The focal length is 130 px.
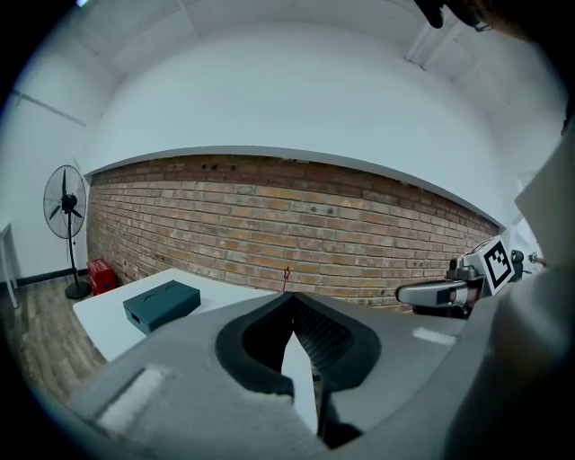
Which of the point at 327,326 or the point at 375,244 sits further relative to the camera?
the point at 375,244

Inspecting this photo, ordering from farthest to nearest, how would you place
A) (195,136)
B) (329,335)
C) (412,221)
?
(412,221)
(195,136)
(329,335)

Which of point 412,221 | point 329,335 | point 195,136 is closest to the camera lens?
point 329,335

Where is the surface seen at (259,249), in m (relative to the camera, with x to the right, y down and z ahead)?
(-0.143, 0.104, 0.663)

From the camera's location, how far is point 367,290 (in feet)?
2.127

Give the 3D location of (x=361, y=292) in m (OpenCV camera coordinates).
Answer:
(0.403, 0.351, 0.649)

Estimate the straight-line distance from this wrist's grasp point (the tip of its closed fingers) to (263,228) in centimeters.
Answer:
56.8

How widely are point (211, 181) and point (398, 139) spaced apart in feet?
3.295

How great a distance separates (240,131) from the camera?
0.514 meters

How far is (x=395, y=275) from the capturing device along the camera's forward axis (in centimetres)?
64.2

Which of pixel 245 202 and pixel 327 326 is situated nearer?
pixel 327 326

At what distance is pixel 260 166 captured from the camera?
2.153ft

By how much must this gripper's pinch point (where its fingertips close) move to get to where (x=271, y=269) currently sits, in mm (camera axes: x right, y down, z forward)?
(-89, 151, 552)

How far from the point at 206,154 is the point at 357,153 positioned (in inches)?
29.32

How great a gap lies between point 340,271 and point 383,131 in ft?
2.418

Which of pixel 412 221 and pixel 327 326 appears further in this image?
pixel 412 221

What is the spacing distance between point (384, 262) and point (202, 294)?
0.934m

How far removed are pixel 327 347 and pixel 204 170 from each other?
879mm

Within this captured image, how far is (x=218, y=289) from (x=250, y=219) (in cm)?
38.4

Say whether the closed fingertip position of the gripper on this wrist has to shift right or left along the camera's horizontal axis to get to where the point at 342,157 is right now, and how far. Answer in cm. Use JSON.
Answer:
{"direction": "right", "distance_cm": 22.6}

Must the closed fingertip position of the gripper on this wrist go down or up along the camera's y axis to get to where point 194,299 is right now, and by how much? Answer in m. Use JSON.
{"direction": "down", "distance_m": 0.208}

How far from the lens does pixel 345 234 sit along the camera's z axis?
0.649 meters

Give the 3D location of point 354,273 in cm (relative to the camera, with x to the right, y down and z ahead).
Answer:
(34.7, 23.6, 64.9)

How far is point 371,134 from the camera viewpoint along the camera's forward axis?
1.633 ft

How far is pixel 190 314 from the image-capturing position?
375 mm

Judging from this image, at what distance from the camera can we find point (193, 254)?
2.213 feet

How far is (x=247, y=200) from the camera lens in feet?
2.171
